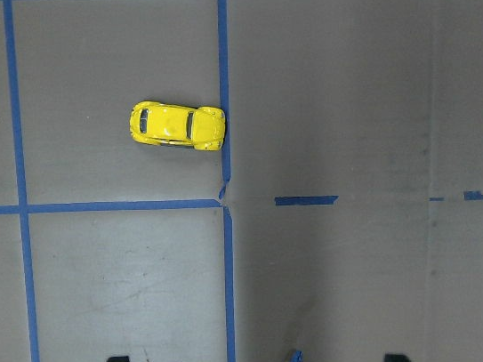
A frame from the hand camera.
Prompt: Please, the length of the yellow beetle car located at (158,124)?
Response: Approximately 10.4 cm.

